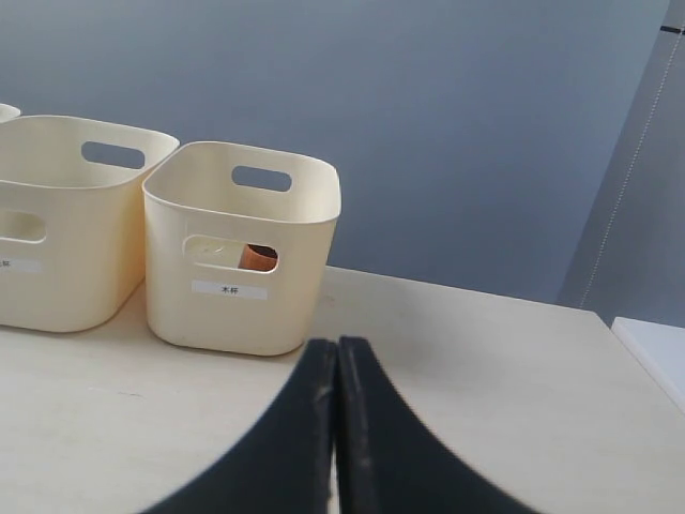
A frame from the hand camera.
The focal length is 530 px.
Query: At which pixel can you see a wooden cup, and how far away, in centimetres? Not visible? Then just say not visible.
Result: (x=258, y=258), 50.7cm
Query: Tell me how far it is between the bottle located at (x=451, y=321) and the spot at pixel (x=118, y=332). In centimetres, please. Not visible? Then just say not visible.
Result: not visible
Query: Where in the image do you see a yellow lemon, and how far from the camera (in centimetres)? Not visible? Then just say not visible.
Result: not visible
Query: What's the depth of the spot at pixel (x=244, y=312) in this frame in centimetres?
Result: ~46.6cm
